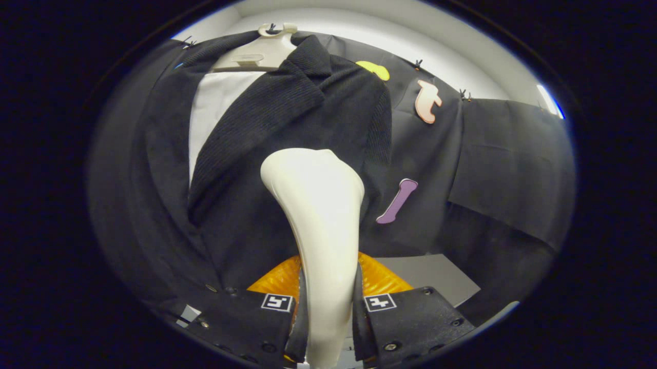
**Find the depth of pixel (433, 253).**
It's roughly 0.853 metres from the lens.

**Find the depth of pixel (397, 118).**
It's roughly 0.621 metres from the lens.

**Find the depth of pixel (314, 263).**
It's roughly 0.097 metres from the lens.

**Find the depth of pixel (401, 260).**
It's roughly 0.539 metres from the lens.

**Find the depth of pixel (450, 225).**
It's roughly 0.797 metres from the lens.

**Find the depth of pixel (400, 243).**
It's roughly 0.885 metres from the lens.

